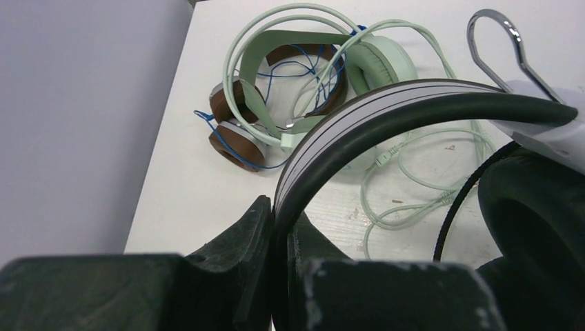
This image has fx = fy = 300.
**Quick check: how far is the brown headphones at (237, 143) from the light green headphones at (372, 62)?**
0.183 meters

